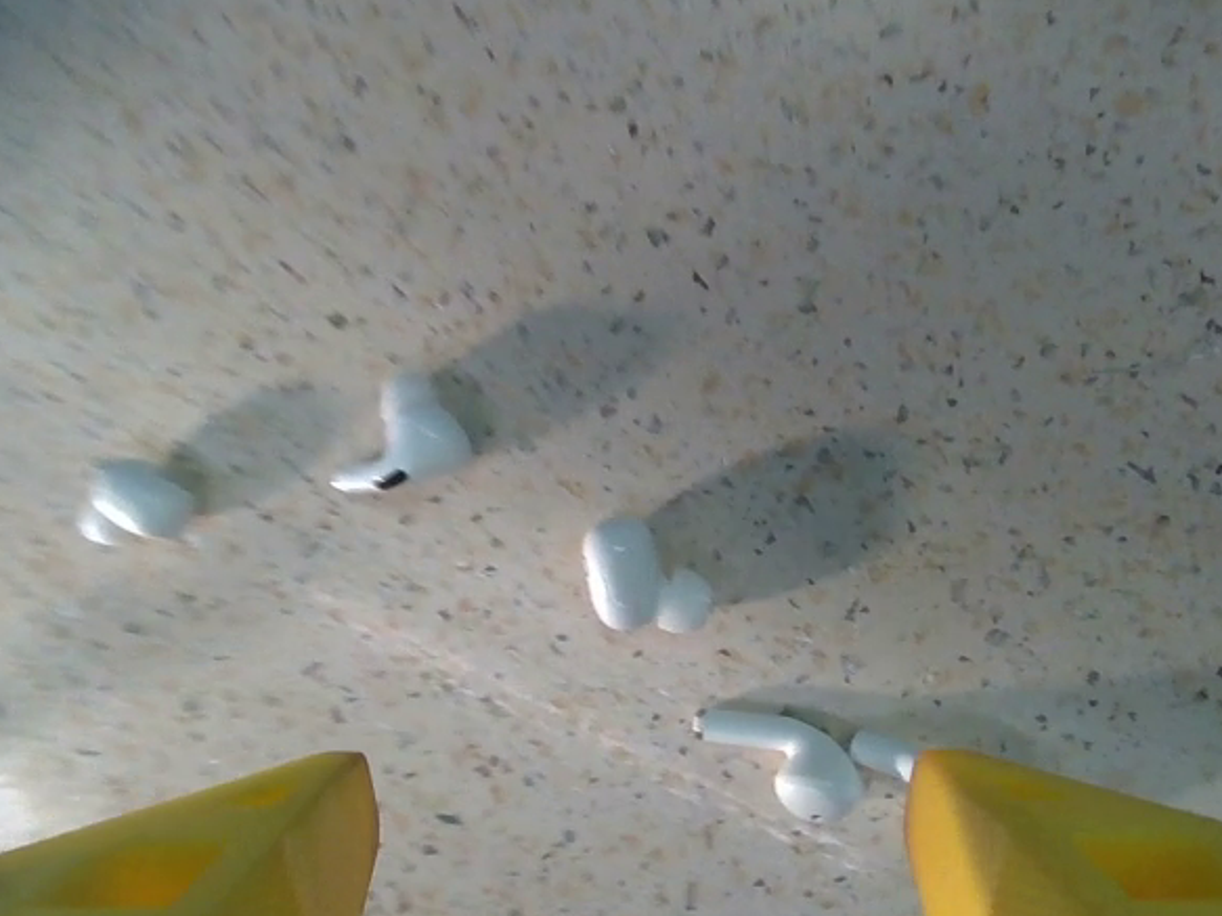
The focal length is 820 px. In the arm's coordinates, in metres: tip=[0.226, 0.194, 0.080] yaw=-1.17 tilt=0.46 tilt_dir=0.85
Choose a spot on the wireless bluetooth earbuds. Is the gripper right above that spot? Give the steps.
Wireless bluetooth earbuds: at (636, 577)
Where the gripper would land: (714, 649)
Error right in the image ≈ -0.013 m
Error up in the image ≈ 0.015 m
Image right, in the arm's axes = (cos(yaw), sin(yaw)) = (cos(-1.17), sin(-1.17)) = (0.390, -0.921)
Image up, in the arm's axes = (-sin(yaw), cos(yaw)) = (0.921, 0.390)
Move = error right · image right + error up · image up = -0.013 · (0.390, -0.921) + 0.015 · (0.921, 0.390) = (0.009, 0.018) m
Target = tip + move = (0.226, 0.194) + (0.009, 0.018) = (0.235, 0.212) m
Distance to move = √(0.009² + 0.018²) = 0.02012 m
Lined up (within 0.02 m)? 0.02012 ≥ 0.02, so no
